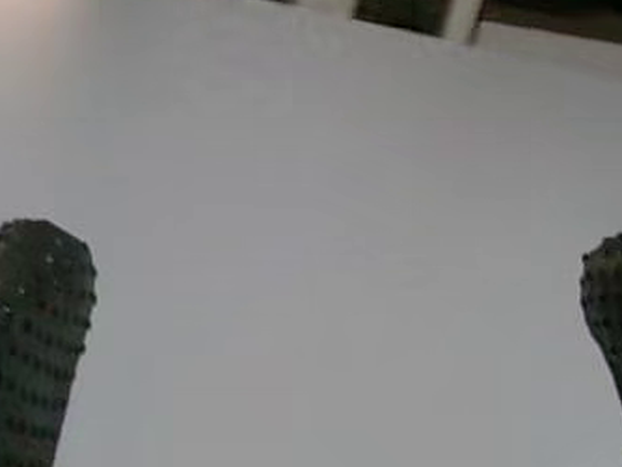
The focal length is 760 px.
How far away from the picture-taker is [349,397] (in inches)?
10.48

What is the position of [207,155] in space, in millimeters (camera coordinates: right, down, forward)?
(-58, -44, 412)

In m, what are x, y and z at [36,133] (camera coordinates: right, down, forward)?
(-0.146, -0.054, 0.391)

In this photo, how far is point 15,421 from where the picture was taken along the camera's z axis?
0.076 m

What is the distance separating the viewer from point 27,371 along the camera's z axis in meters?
0.080

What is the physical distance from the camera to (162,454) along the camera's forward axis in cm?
22.8

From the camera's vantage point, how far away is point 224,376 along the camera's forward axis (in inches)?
10.27

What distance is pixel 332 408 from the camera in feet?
0.850

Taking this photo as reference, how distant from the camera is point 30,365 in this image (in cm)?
8.1

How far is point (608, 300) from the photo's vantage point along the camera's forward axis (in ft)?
0.324

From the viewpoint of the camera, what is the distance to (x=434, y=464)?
0.247 meters
